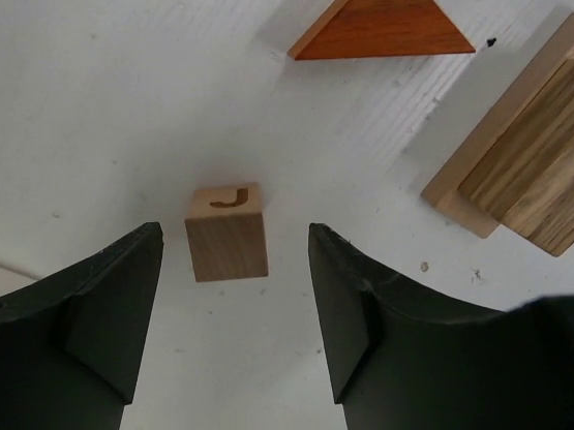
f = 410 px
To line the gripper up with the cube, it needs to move 2mm left.
